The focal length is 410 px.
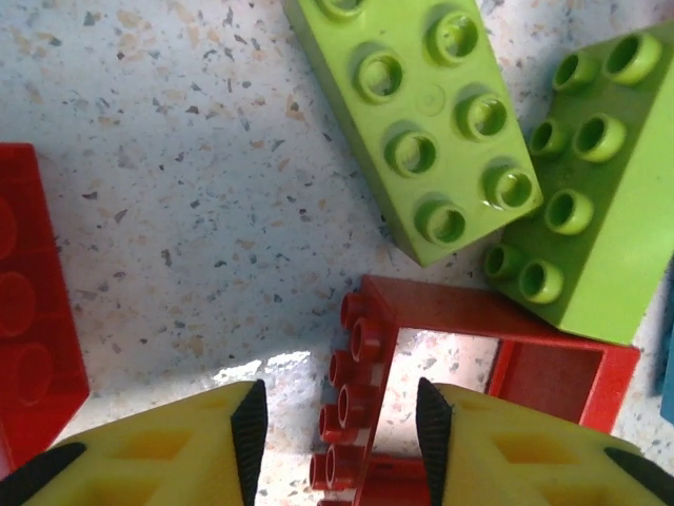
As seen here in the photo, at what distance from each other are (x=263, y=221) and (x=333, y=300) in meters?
0.028

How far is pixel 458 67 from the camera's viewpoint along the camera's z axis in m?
0.080

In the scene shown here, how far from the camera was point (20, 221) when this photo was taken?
0.277 ft

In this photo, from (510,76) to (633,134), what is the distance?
0.034 meters

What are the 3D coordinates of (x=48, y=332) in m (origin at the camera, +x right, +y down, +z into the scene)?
(-0.065, 0.018, 0.091)

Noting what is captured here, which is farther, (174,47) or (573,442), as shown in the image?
(174,47)

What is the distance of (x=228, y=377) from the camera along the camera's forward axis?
0.111 meters

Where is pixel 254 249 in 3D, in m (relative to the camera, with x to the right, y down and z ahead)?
(-0.021, -0.001, 0.103)

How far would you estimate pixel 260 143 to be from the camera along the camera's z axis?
0.319 feet

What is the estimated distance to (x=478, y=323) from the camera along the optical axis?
8.7 cm

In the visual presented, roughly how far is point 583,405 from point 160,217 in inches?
4.19

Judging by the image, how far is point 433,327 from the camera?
0.082 meters

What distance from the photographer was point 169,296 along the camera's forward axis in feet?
0.338

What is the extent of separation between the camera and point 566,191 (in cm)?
8.7

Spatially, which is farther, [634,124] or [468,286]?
[468,286]

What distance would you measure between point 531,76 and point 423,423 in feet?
0.288

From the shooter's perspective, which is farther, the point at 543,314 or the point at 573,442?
the point at 543,314
